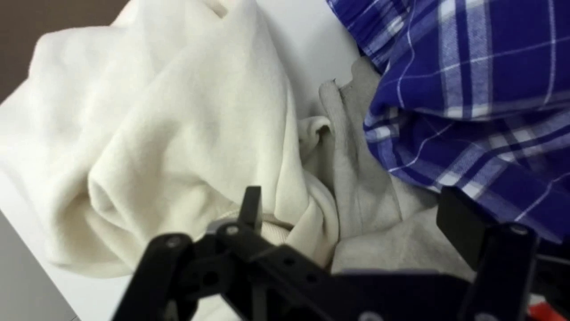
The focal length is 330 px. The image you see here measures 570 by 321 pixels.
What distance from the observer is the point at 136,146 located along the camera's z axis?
19.1cm

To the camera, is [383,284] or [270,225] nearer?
[383,284]

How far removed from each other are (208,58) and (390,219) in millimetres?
156

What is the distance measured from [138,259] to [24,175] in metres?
0.103

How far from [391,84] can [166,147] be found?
0.139 metres

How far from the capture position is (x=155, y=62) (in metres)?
0.228

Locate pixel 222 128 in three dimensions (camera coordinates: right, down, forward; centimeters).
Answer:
(-4.1, -2.1, 20.4)

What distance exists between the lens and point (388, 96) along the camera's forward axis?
0.188m

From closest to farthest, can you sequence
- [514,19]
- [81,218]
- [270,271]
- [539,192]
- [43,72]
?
[270,271] < [514,19] < [539,192] < [81,218] < [43,72]

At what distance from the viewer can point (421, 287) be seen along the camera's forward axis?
90 mm

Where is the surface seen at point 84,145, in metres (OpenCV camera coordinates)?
(-0.130, -0.010, 0.210)

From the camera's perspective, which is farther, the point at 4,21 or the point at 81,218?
the point at 4,21

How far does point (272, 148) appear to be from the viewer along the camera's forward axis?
0.692 ft

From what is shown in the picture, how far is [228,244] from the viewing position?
0.354 feet

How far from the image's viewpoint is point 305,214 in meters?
0.218

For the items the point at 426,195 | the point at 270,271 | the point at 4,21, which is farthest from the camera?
the point at 4,21

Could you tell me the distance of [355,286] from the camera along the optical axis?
0.270 ft

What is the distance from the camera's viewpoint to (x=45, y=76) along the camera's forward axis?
0.264 meters

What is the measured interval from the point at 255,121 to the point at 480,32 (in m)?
0.129

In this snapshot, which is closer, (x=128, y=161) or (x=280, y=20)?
(x=128, y=161)

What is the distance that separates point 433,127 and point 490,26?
0.072 metres

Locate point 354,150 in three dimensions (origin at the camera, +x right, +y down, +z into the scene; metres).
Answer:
(0.052, -0.008, 0.255)

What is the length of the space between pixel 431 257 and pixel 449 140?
0.239ft
